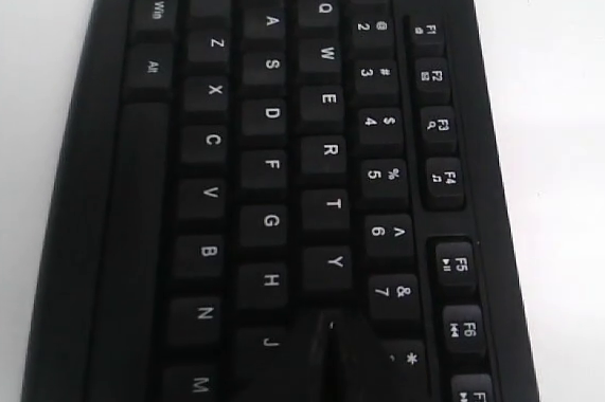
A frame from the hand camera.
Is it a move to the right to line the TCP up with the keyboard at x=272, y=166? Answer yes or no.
No
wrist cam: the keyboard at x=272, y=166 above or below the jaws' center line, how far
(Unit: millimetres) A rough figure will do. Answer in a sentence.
In the gripper frame, the vertical correction needed to align with the keyboard at x=272, y=166 is 34 mm up.
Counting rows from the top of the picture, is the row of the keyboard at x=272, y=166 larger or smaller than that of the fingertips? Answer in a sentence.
The row number is smaller for the keyboard at x=272, y=166.
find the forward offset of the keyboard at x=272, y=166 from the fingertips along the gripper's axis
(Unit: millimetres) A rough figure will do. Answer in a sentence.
The approach-axis offset between the TCP and the keyboard at x=272, y=166 is 61 mm.
